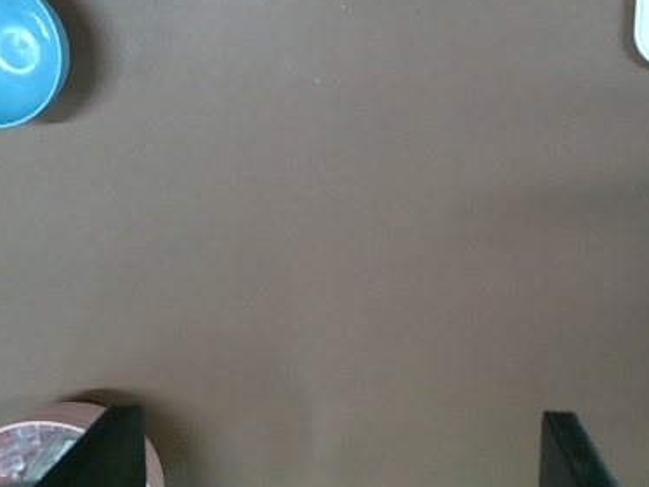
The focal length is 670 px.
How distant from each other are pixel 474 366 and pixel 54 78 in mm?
482

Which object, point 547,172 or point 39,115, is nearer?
point 547,172

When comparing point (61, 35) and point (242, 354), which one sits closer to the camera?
point (61, 35)

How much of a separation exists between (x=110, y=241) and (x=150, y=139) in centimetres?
11.3

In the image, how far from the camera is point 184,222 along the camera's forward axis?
2.210 ft

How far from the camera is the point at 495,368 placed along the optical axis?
683 millimetres

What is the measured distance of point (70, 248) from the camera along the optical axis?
2.284 ft

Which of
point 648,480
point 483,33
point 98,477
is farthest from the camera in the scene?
point 648,480

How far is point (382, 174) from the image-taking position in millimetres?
636

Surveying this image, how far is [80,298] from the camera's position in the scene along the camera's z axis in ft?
2.33

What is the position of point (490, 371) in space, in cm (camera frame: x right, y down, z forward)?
(17.0, 13.0, 68.4)

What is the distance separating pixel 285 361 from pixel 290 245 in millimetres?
125

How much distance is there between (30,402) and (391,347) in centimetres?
39.0

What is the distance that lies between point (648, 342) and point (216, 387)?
444 millimetres

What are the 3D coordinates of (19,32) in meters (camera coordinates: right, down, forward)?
(-0.275, -0.193, 0.622)

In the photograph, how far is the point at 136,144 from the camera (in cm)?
65.5

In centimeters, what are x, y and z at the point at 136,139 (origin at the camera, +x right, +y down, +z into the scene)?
(-17.8, -10.0, 65.4)

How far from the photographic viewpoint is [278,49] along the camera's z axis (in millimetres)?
612

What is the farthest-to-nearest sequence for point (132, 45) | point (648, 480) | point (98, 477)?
1. point (648, 480)
2. point (132, 45)
3. point (98, 477)

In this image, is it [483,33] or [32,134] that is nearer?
[483,33]

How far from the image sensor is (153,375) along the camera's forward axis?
0.73 meters

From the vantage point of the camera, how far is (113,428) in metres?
0.15

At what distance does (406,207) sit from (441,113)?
0.313ft
